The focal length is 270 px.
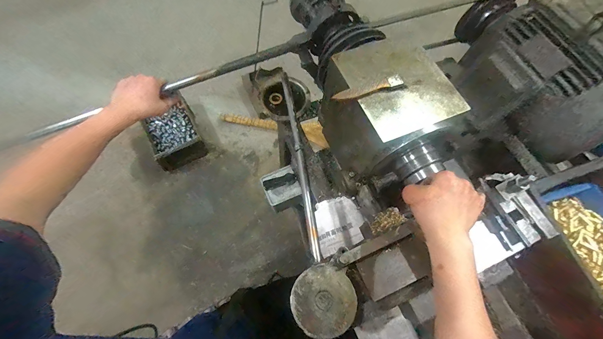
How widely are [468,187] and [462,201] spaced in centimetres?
2.6

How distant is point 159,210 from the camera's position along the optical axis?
1333 mm

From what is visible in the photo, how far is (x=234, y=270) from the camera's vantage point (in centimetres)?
125.3

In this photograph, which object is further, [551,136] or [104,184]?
[104,184]

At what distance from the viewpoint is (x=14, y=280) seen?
26.3 centimetres

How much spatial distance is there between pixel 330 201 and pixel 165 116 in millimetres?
1181

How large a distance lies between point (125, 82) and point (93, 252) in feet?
3.701

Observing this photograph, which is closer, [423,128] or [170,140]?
[423,128]

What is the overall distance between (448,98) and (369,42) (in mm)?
159

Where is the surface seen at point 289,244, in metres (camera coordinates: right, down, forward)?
(-0.058, 0.352, 1.254)

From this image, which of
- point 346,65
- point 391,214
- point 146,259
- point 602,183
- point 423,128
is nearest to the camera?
point 423,128

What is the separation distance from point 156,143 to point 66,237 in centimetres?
56.6

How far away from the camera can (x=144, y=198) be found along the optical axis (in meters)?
1.325

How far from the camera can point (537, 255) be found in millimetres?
621

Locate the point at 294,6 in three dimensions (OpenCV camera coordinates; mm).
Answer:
(-15, -355, 577)

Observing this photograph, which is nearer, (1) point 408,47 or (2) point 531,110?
(1) point 408,47

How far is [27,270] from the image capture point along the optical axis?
27.2 cm

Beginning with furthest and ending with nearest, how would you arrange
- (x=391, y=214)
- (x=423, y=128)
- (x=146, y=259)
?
(x=146, y=259) → (x=391, y=214) → (x=423, y=128)

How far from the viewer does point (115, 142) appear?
4.630ft

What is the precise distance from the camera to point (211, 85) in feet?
5.059

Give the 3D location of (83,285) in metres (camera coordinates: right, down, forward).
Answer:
(-0.966, 0.513, 1.174)

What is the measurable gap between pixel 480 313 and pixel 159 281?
1340mm

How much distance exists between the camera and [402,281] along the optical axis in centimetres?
43.4
